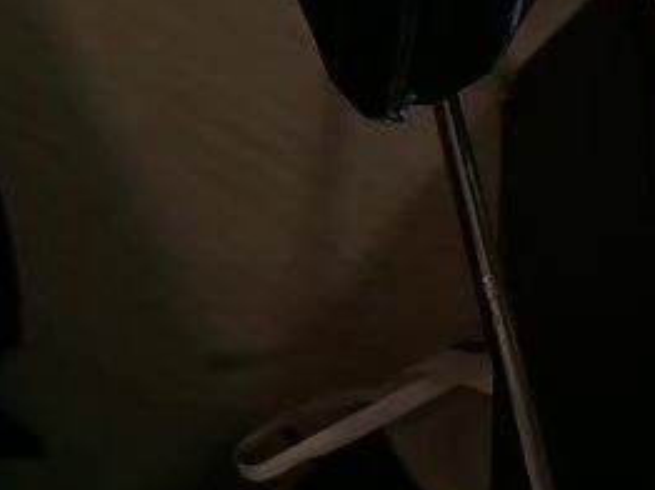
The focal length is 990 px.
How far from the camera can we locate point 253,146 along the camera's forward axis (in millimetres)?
1019

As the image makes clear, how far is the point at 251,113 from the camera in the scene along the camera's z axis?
987 millimetres

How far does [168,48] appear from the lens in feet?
3.111

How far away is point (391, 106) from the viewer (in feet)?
0.316

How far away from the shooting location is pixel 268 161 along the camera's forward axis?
1030 millimetres

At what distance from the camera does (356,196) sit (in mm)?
1046
